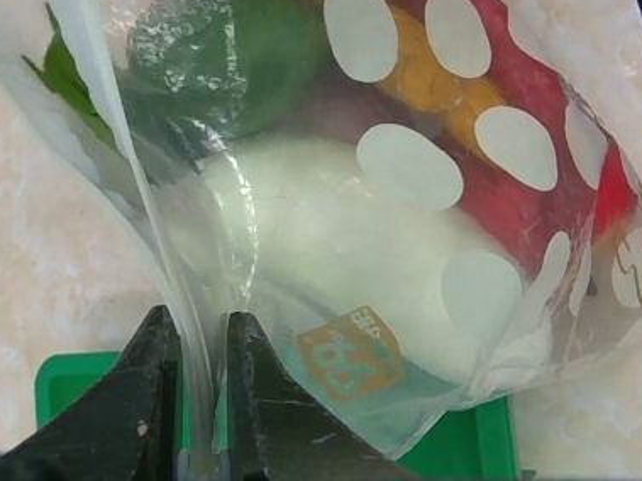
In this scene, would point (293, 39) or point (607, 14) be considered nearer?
point (293, 39)

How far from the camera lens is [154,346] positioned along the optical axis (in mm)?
116

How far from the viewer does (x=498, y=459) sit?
306 millimetres

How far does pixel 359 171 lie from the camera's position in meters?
0.184

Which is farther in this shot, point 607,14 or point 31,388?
point 31,388

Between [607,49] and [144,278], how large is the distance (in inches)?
10.54

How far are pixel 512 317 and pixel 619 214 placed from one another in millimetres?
85

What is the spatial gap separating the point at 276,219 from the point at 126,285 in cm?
29.3

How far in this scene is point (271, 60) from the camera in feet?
0.578

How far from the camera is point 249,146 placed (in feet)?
0.554

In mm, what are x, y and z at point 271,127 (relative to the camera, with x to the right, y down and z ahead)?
(-12, -26, 173)

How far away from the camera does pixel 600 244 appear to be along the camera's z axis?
261 mm

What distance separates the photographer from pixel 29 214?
1.565ft

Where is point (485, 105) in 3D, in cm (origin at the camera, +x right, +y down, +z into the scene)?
(4.6, -3.9, 22.2)

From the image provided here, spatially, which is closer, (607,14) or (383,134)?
(383,134)

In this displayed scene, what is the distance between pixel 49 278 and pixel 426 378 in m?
0.345

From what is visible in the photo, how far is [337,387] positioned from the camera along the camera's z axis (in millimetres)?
173

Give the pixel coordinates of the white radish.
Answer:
(321, 237)

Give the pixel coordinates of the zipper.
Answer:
(143, 212)
